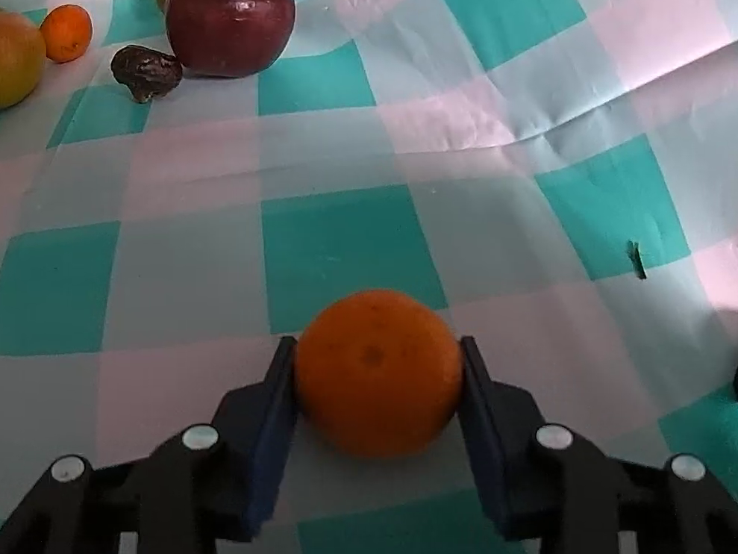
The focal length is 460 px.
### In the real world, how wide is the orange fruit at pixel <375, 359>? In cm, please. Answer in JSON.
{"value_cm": 3.9}

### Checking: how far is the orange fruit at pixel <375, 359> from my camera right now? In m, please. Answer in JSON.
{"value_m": 0.096}

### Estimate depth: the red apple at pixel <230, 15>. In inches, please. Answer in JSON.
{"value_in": 7.7}

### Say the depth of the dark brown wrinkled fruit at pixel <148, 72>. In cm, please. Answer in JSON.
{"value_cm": 19.2}

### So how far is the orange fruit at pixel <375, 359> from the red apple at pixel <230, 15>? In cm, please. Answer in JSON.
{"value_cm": 18.2}

